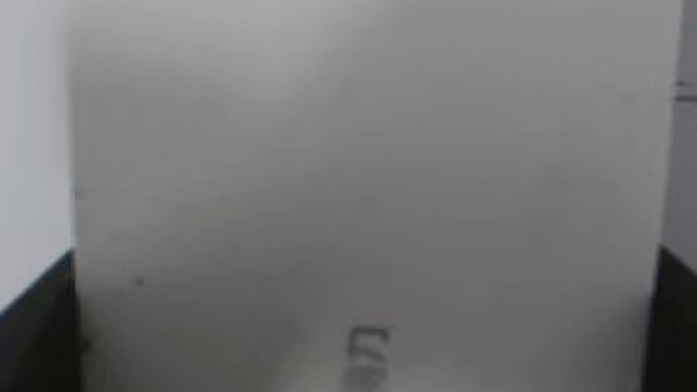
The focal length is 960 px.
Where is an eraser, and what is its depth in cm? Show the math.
Location: (367, 142)
Opposite edges: (73, 189), (664, 189)
Size in pixels = 664 − 73 = 591 px
Actual size ≈ 5.9 cm
Depth = focal length × actual size / size in pixels = 960 × 5.9 / 591 = 9.6 cm
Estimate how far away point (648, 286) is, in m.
0.101
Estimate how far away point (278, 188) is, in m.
0.097
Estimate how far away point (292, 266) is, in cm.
9.8
